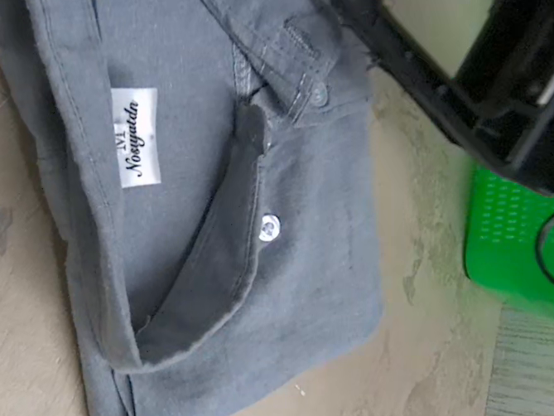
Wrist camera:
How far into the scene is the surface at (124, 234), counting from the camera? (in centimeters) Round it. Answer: 21 centimeters
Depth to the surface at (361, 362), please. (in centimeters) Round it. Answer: 47 centimeters
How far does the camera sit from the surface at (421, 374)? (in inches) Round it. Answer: 23 inches
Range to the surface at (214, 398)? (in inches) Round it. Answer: 10 inches
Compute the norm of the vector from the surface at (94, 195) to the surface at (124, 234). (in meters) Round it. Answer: 0.04 meters
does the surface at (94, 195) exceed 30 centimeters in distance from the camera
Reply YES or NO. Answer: NO
